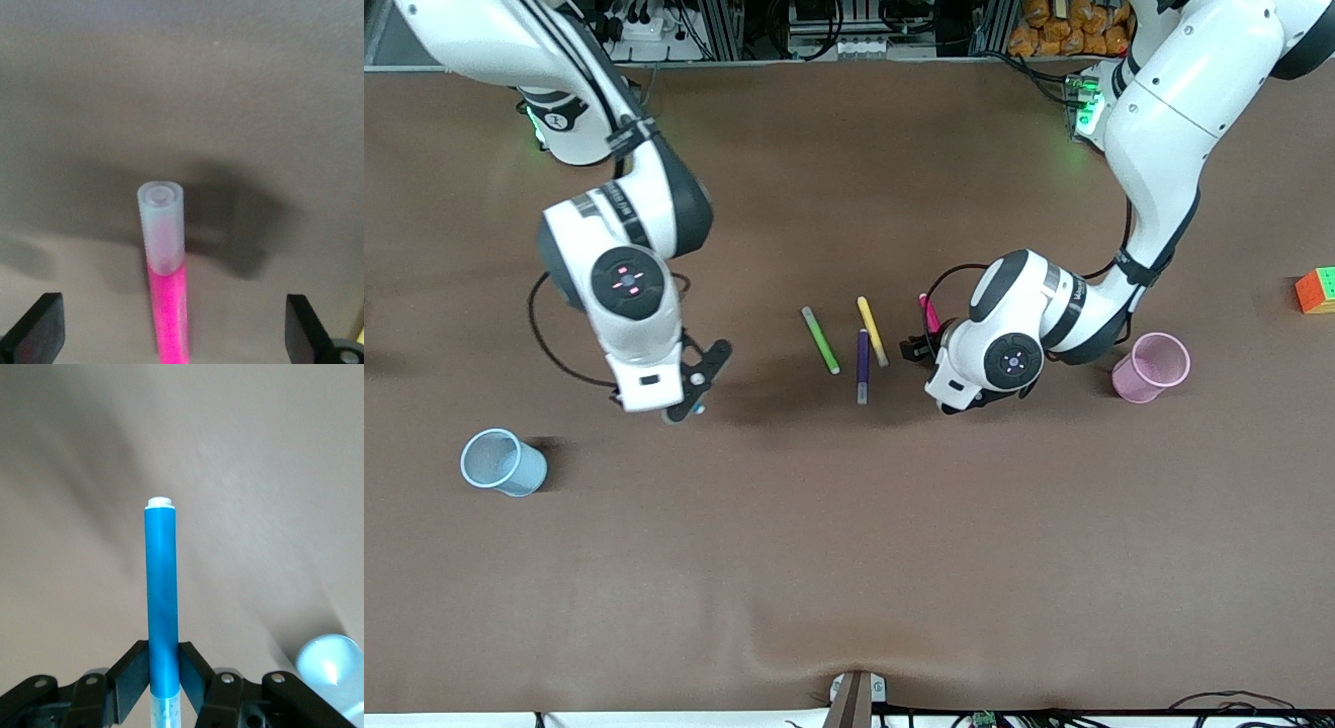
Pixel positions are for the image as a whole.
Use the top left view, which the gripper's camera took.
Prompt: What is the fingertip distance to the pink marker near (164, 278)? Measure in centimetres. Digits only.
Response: 2.9

